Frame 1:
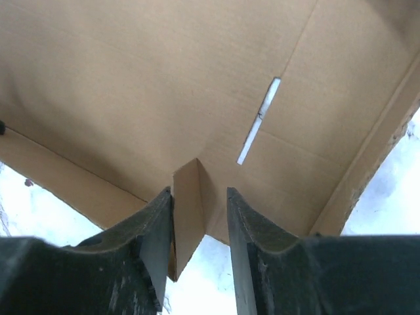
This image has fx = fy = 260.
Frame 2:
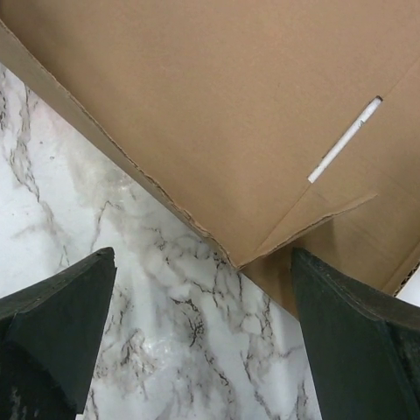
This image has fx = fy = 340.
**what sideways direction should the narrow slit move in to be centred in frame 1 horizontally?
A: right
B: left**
B: left

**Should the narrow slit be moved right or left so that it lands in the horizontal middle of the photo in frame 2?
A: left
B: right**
A: left

